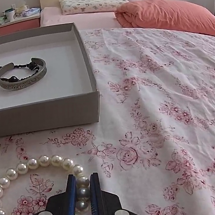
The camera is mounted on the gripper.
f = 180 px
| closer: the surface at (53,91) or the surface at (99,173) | the surface at (99,173) |
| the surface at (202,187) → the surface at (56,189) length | 111mm |
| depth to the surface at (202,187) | 118mm |
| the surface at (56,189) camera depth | 117mm |
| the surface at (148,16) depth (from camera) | 965mm |
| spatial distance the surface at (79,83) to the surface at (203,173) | 156mm |
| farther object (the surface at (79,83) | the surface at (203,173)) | the surface at (79,83) |
